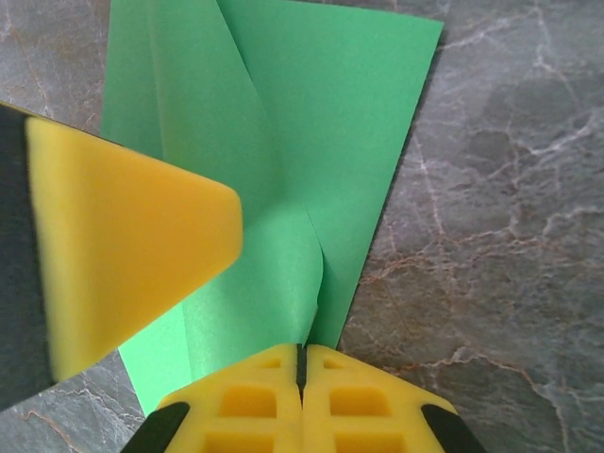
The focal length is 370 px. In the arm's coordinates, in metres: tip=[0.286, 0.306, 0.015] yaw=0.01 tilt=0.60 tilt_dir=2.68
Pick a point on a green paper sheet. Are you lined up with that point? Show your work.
Green paper sheet: at (281, 99)
Spot straight below the gripper: (308, 361)
Offset right in the picture ≈ -0.007 m
Offset up in the picture ≈ 0.064 m
Picture right, in the arm's axes = (cos(yaw), sin(yaw)) = (cos(0.01), sin(0.01)) = (1.000, 0.010)
Picture up, in the arm's axes = (-sin(yaw), cos(yaw)) = (-0.010, 1.000)
Move = offset right × picture right + offset up × picture up = -0.007 × (1.000, 0.010) + 0.064 × (-0.010, 1.000) = (-0.008, 0.064) m
New position = tip + move = (0.286, 0.306) + (-0.008, 0.064) = (0.278, 0.370) m
Length of the move = √((-0.008)² + 0.064²) = 0.064 m
Lined up (within 0.02 m)? 0.064 ≥ 0.02, so no
